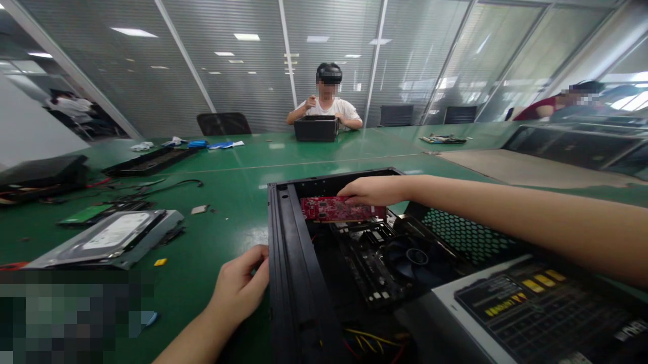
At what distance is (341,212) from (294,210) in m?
0.12

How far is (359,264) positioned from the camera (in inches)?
11.20

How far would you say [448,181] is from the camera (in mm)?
207

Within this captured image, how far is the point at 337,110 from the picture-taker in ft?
4.46

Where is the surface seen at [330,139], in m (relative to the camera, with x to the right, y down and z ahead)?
(0.025, -0.440, 1.088)

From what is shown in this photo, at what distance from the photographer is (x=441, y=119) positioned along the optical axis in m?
3.29

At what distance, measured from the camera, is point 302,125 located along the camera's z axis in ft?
3.35

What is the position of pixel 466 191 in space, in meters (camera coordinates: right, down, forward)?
(0.167, 0.006, 0.188)

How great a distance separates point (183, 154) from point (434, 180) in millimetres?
1174

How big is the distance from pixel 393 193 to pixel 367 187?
40 mm

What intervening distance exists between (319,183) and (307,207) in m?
0.07

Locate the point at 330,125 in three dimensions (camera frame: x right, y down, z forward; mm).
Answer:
(29, -543, 1042)

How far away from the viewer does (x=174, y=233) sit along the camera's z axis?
1.253ft

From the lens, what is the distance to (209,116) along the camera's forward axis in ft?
5.91

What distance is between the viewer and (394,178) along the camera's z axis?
247 mm

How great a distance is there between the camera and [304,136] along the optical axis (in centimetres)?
106.4
